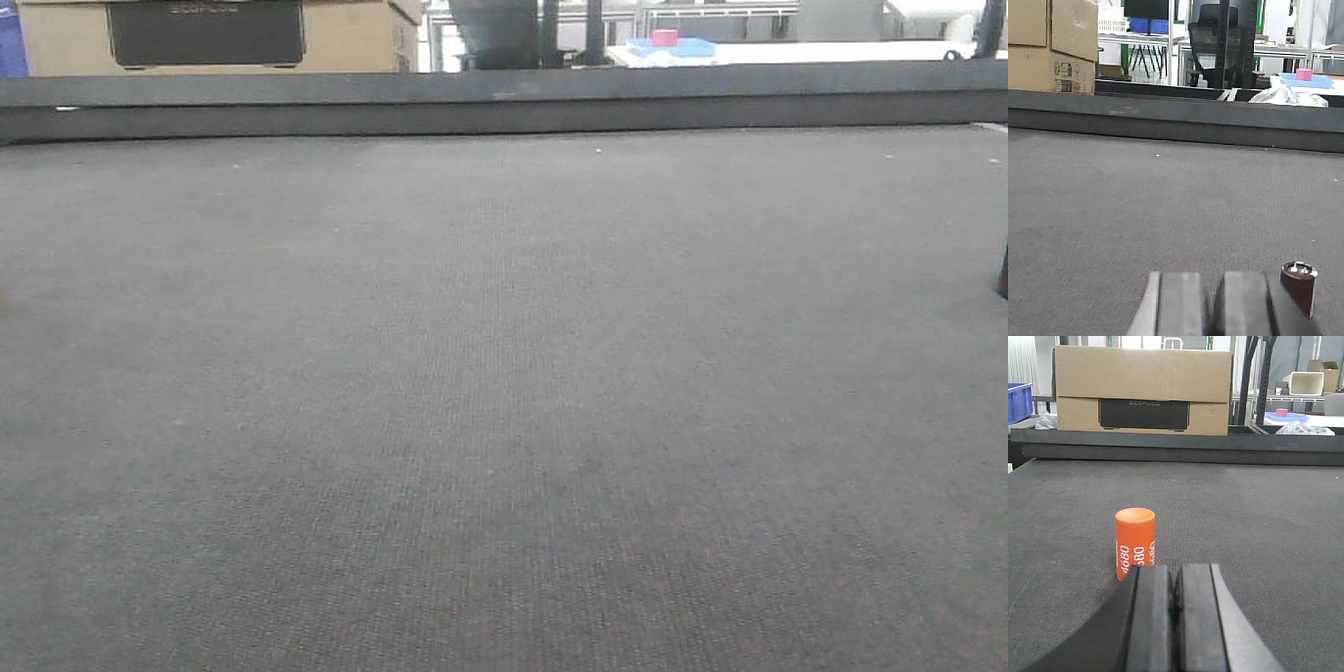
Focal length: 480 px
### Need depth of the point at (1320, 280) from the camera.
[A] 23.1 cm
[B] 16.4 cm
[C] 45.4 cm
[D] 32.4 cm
[C]

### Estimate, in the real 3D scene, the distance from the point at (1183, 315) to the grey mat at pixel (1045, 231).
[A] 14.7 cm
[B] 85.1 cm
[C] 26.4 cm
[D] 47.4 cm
[D]

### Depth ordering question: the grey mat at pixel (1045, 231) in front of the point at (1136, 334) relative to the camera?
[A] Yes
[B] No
[B]

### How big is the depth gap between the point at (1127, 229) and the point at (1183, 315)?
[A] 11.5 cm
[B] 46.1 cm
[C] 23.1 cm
[B]

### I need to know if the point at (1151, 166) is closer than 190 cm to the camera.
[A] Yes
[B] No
[A]

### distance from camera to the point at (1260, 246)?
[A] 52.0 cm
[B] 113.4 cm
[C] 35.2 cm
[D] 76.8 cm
[A]

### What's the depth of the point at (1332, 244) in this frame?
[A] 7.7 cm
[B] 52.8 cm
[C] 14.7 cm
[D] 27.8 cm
[B]

